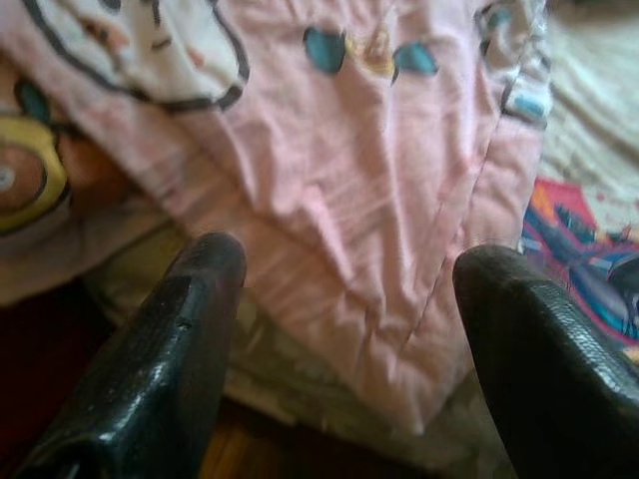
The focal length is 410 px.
**What is the distance between the camera and the surface at (231,295)? Tell me briefly.**
Roughly 9.0 centimetres.

**what is distance of the surface at (57,226) to the camera
Tell me briefly.**
I'd estimate 29.4 centimetres.

**I want to know how far the surface at (52,227) is from the camera. Tell me briefly.**
About 29.0 centimetres.

**Checking: how far is the surface at (269,387) from my camera right now? Tell me briefly.**
That's 43.4 centimetres.

